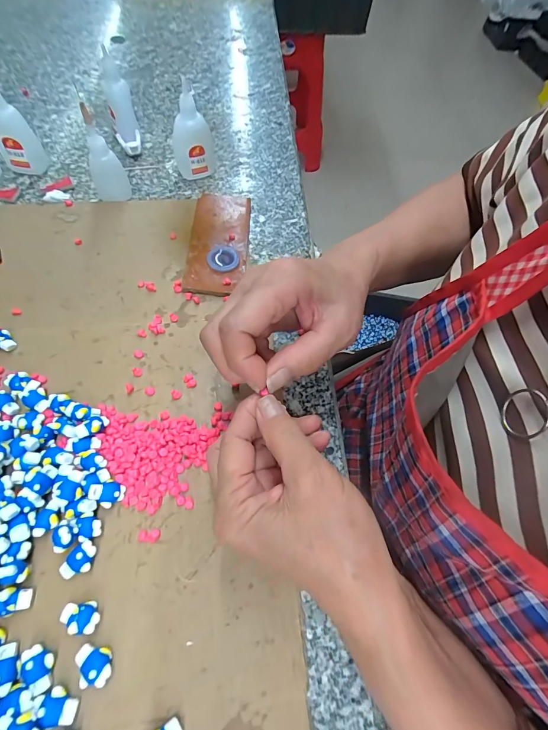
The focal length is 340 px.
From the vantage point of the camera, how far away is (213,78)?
51.5cm

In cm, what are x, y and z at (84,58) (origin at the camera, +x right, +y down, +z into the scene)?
(-29.1, -47.2, 51.9)

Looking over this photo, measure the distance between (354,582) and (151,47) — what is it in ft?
2.55

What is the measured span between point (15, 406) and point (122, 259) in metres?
0.16

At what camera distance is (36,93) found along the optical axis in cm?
46.8

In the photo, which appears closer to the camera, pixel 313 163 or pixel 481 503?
pixel 481 503

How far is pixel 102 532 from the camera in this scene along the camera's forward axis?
0.22 metres

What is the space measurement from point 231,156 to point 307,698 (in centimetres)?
51.8

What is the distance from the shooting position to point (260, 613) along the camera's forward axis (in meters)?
0.21

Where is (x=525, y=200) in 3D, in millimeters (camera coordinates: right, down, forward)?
(152, -99, 204)

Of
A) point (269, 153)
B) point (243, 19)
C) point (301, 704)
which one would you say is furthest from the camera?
point (243, 19)

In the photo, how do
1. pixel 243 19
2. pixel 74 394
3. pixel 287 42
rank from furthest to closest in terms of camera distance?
pixel 287 42, pixel 243 19, pixel 74 394

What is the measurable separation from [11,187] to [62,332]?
222 mm

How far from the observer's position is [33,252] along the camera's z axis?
329 millimetres

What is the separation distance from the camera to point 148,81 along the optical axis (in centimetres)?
50.1

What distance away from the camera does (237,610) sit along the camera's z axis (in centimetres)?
20.6

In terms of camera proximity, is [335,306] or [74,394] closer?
[335,306]

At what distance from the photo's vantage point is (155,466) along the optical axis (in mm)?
238

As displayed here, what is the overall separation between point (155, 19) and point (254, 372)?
791 millimetres

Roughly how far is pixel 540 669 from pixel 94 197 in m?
0.49

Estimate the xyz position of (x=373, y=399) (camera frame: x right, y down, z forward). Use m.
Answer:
(0.087, 0.030, 0.295)

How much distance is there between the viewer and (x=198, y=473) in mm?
243

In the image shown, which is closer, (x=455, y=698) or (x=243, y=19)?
(x=455, y=698)
